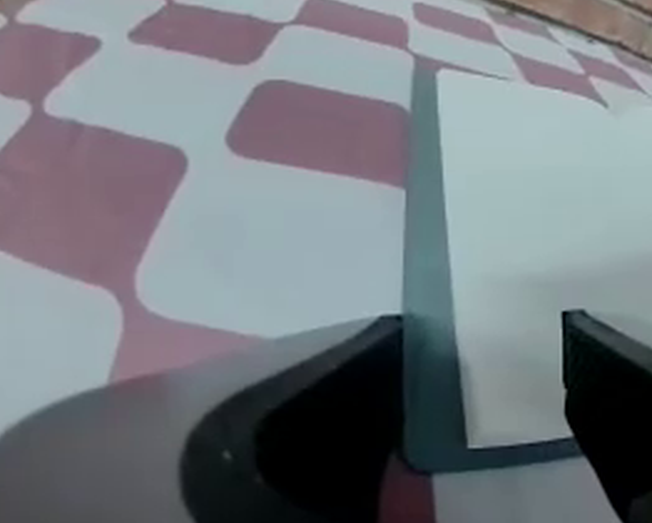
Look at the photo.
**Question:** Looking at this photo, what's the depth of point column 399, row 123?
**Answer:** Roughly 18.2 centimetres.

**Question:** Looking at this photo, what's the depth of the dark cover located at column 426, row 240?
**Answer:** Roughly 14.2 centimetres.

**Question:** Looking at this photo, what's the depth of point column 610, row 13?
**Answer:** Roughly 28.6 centimetres.

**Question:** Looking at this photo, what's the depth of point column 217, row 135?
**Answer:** Roughly 16.5 centimetres.

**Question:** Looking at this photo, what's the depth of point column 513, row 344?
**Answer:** Roughly 11.8 centimetres.

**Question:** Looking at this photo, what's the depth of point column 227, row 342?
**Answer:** Roughly 11.9 centimetres.

